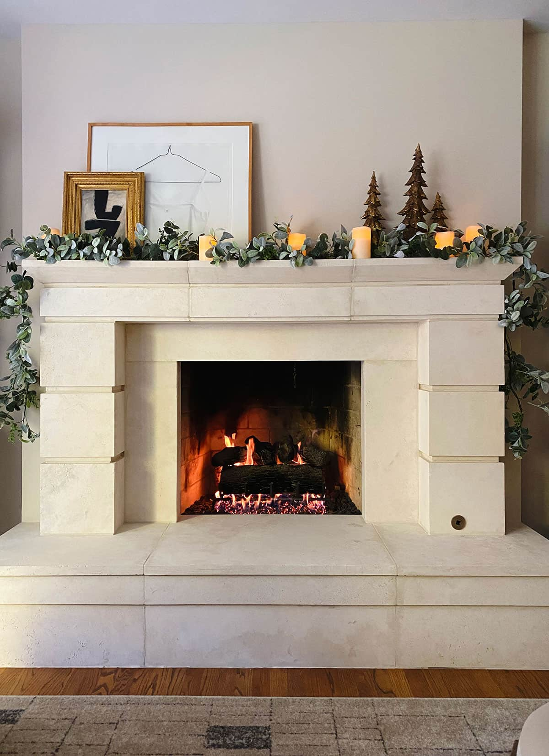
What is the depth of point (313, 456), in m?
2.705
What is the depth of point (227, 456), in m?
2.713
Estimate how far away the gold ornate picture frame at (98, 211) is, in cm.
219.9
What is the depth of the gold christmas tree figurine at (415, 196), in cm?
215.6
